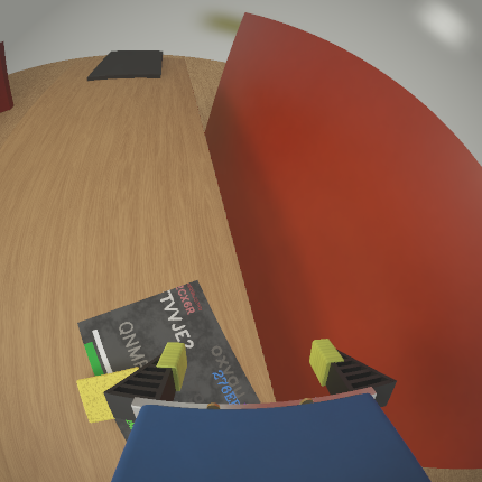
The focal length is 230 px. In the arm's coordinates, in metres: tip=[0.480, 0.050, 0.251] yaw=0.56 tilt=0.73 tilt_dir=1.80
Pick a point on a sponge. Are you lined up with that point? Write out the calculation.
Sponge: at (95, 395)
Where the gripper would land, going straight down: (195, 367)
Offset right in the image ≈ -0.144 m
Offset up in the image ≈ -0.057 m
Image right, in the arm's axes = (cos(yaw), sin(yaw)) = (cos(0.56), sin(0.56)) = (0.847, 0.531)
Image up, in the arm's axes = (-sin(yaw), cos(yaw)) = (-0.531, 0.847)
Move = offset right · image right + offset up · image up = -0.144 · (0.847, 0.531) + (-0.057) · (-0.531, 0.847) = (-0.092, -0.125) m
Target = tip + move = (0.480, 0.050) + (-0.092, -0.125) = (0.388, -0.075) m
Length of the move = √((-0.092)² + (-0.125)²) = 0.155 m
Lined up (within 0.02 m)? 0.155 ≥ 0.02, so no
